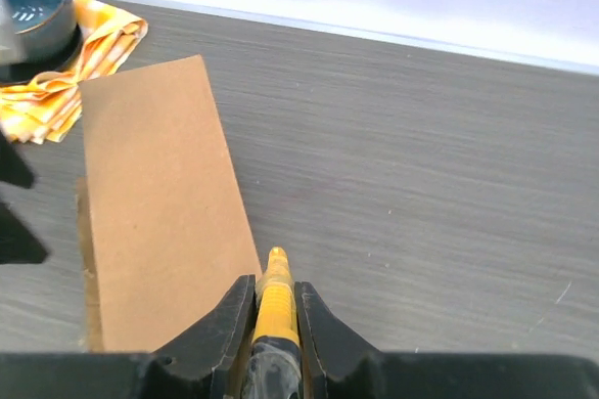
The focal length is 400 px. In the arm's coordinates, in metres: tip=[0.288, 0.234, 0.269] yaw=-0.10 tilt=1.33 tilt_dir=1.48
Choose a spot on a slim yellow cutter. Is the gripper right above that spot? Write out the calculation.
Slim yellow cutter: pixel (277, 271)
Where the gripper would land: (274, 290)
Gap right in the image ≈ 0.002 m
Gap up in the image ≈ 0.003 m
Image right, in the arm's axes = (cos(yaw), sin(yaw)) = (cos(-0.10), sin(-0.10)) = (0.995, -0.100)
Image up, in the arm's axes = (-sin(yaw), cos(yaw)) = (0.100, 0.995)
Move = gap right × image right + gap up × image up = 0.002 × (0.995, -0.100) + 0.003 × (0.100, 0.995) = (0.002, 0.003) m
New position = tip + move = (0.288, 0.234) + (0.002, 0.003) = (0.290, 0.237) m
Distance to move = √(0.002² + 0.003²) = 0.004 m
Lined up (within 0.02 m)? 0.004 < 0.02, so yes
